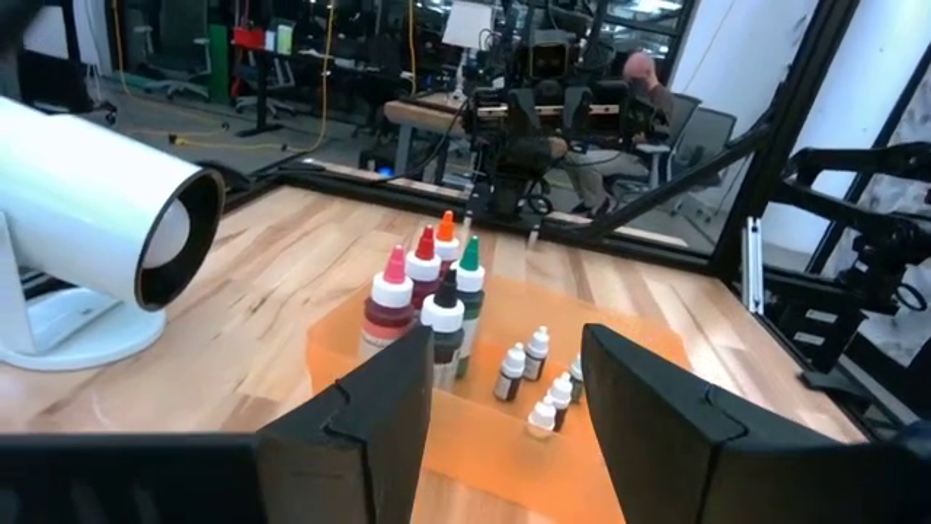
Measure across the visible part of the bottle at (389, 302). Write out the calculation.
True size: about 3.2 cm
Endpoints: (367, 301), (412, 305)
Size in pixels = sqrt((412 - 367)^2 + (305 - 301)^2) = 45 px
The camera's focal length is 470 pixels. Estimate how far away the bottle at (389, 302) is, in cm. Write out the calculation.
Depth = focal length * true size / size in pixels = 470 * 3.2 / 45 = 33.4 cm
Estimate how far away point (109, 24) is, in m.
3.68
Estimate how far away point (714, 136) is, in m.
3.93
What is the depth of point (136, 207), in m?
0.30
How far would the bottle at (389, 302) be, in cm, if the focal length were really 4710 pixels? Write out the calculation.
Depth = focal length * true size / size in pixels = 4710 * 3.2 / 45 = 334.9 cm
